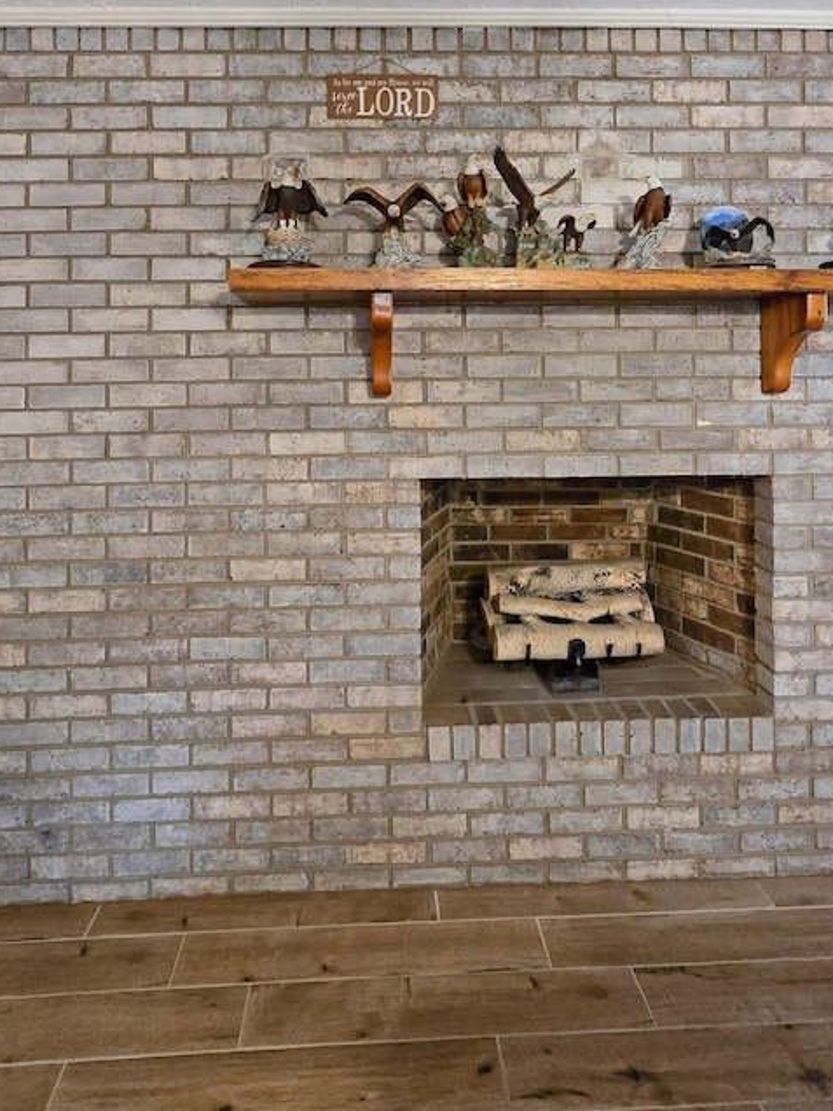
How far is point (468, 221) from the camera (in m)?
2.002
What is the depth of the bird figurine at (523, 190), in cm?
198.8
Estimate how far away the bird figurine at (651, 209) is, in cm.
197.1
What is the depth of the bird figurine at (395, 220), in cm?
197.5
